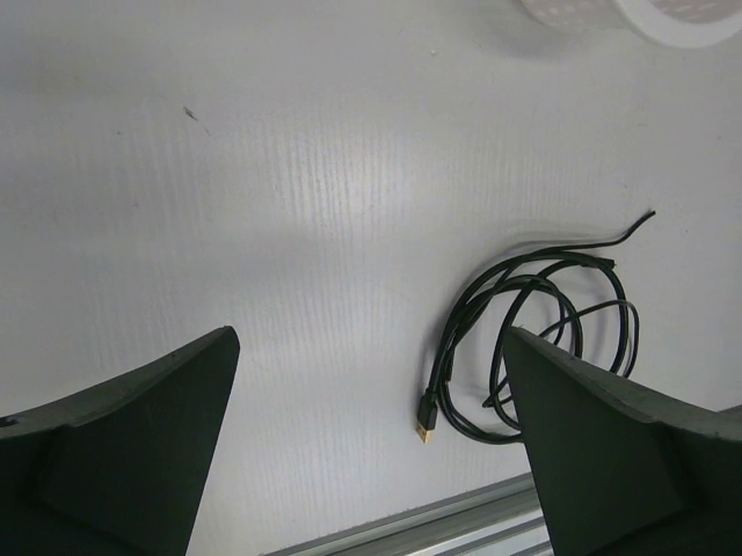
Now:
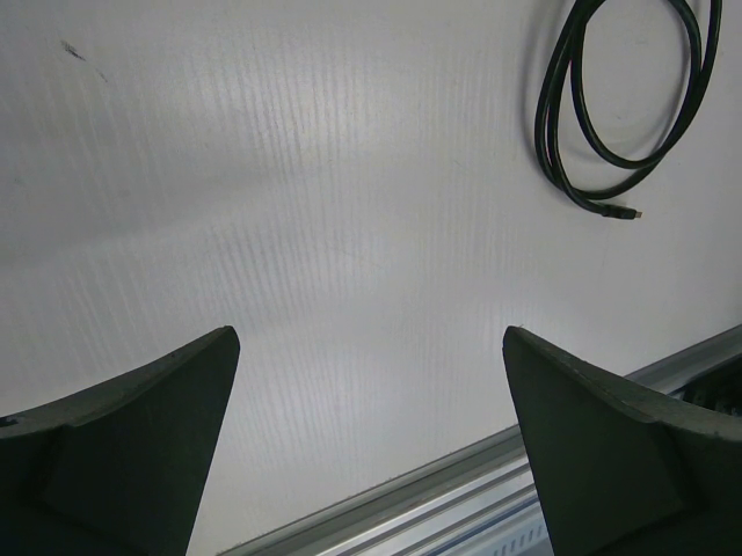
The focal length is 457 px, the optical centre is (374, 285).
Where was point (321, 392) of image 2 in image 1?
[350, 411]
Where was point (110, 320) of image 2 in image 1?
[183, 322]
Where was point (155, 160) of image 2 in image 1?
[236, 196]
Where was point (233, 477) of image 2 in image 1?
[264, 484]
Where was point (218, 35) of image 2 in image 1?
[294, 106]
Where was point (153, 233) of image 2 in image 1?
[227, 253]
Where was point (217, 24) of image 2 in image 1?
[294, 98]
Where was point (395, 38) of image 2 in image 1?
[430, 114]
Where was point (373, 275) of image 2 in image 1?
[403, 307]
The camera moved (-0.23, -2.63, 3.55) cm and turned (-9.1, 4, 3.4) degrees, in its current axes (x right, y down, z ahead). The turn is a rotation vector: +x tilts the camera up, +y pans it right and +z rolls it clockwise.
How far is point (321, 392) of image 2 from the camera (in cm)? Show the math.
In image 1: (350, 411)
Lens distortion: small
Without the rotation = (350, 411) rotated by (9.1, -4, -3.4) degrees = (324, 338)
Disparity in y = 338 − 392 = -54 px
Pixels from centre = 338 − 285 = 53 px
Depth = (focal length × move down − pixels from centre × move ahead) / disparity = (457 × (-2.63) − 53 × 3.55) / (-54) = (-1201.91 − 188.15) / (-54) = -1390.06 / (-54) = 25.7 cm
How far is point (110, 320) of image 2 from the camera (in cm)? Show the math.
In image 1: (183, 322)
Lens distortion: small
Without the rotation = (183, 322) rotated by (9.1, -4, -3.4) degrees = (145, 262)
Disparity in y = 262 − 320 = -58 px
Pixels from centre = 262 − 285 = -23 px
Depth = (focal length × move down − pixels from centre × move ahead) / disparity = (457 × (-2.63) − (-23) × 3.55) / (-58) = (-1201.91 − (-81.65)) / (-58) = -1120.26 / (-58) = 19.3 cm
